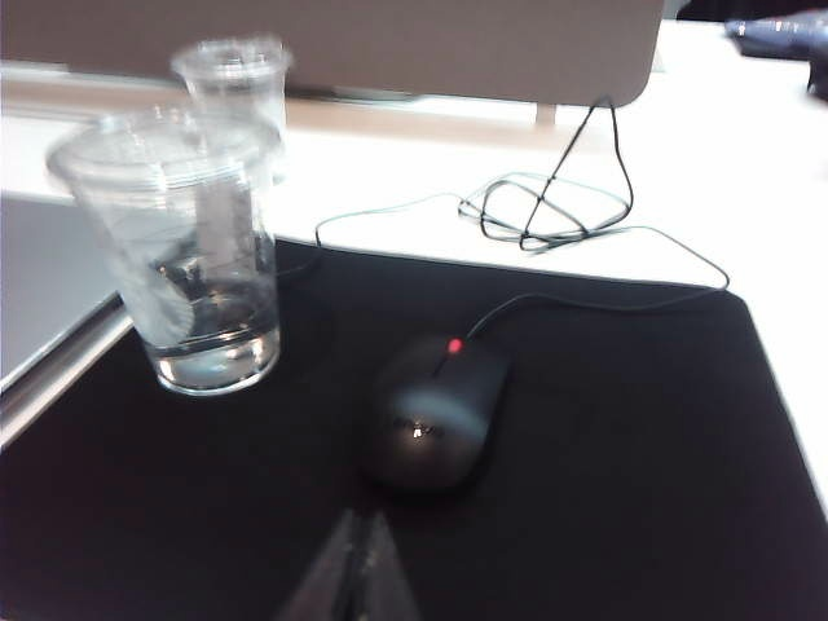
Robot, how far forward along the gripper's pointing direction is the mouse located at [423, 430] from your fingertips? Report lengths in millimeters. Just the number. 123
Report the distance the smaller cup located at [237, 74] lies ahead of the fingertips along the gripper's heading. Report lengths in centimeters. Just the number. 41.1
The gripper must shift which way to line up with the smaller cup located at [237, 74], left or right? left
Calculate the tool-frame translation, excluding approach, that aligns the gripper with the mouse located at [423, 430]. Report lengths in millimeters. 7 to the right and 92 down
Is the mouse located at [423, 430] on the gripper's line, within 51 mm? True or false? False
